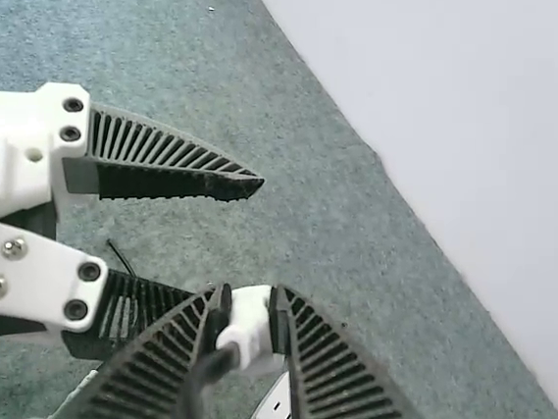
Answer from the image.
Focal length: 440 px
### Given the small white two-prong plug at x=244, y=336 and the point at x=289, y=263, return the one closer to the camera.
small white two-prong plug at x=244, y=336

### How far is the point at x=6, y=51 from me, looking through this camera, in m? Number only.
0.451

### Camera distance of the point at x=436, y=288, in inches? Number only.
19.7

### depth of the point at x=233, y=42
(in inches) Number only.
24.2

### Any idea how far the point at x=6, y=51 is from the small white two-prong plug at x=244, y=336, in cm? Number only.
46.6

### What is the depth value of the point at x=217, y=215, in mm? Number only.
436

